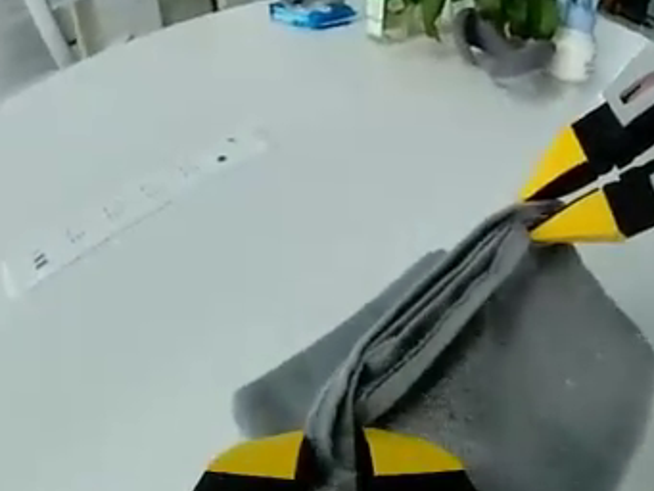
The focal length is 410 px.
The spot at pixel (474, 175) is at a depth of 36.1 centimetres.
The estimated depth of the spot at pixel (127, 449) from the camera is 19.2 centimetres.
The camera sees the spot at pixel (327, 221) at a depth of 32.0 centimetres.
